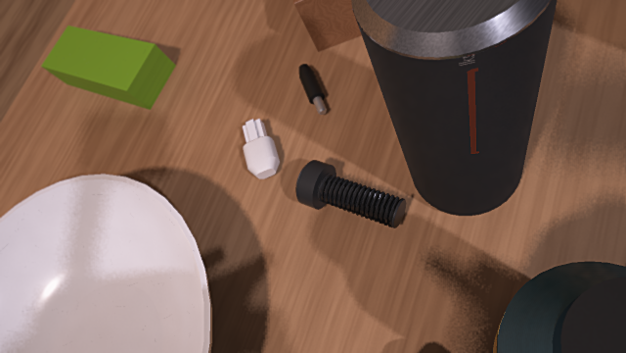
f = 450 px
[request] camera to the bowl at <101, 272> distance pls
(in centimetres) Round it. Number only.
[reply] 28
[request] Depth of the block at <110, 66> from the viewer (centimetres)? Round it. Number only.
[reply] 32
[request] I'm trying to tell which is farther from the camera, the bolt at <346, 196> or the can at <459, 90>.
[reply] bolt
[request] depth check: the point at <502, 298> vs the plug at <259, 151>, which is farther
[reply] plug at <259, 151>
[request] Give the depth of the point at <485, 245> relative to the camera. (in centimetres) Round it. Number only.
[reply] 21
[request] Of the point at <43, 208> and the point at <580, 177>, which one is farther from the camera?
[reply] point at <43, 208>
